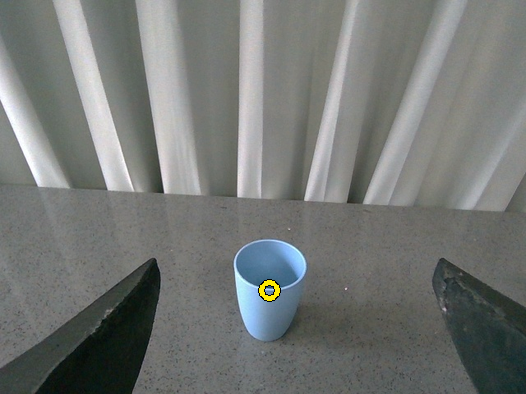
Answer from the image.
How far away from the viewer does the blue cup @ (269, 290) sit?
32.3cm
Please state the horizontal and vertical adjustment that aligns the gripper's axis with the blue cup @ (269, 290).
0.2cm left, then 16.7cm down
